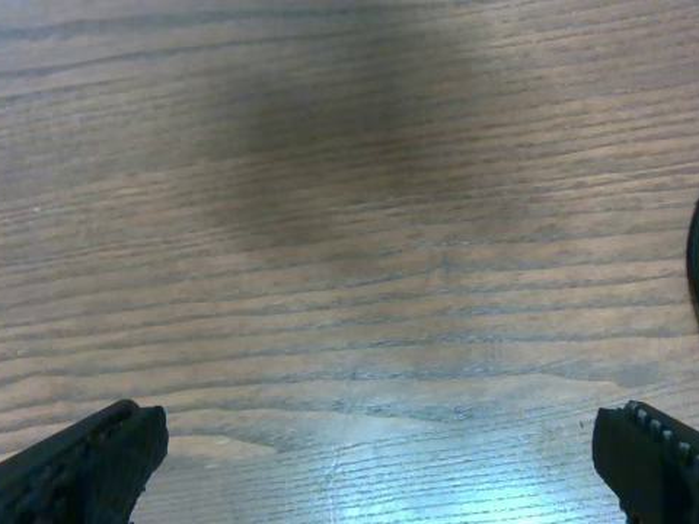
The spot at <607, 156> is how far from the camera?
21.4 cm
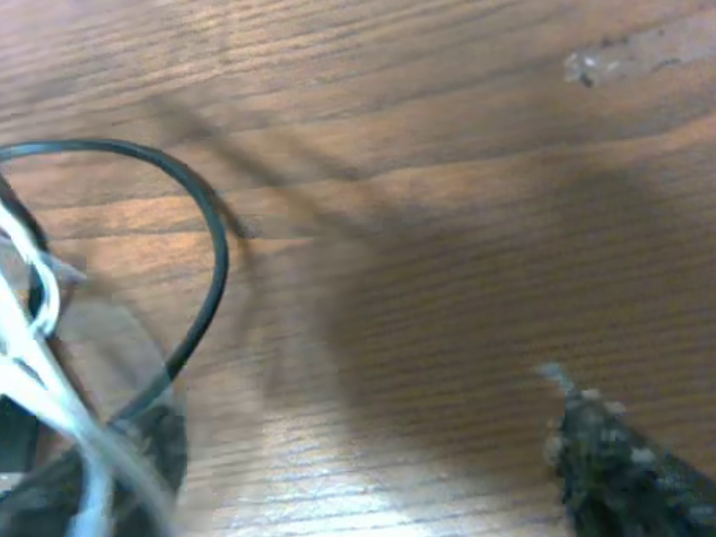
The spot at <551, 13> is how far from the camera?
18.8 cm
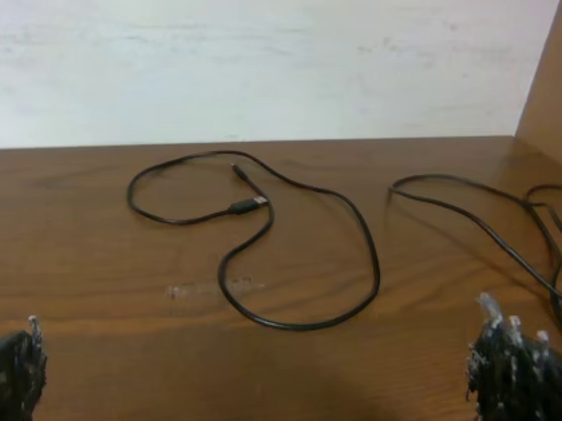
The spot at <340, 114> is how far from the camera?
63.3 cm
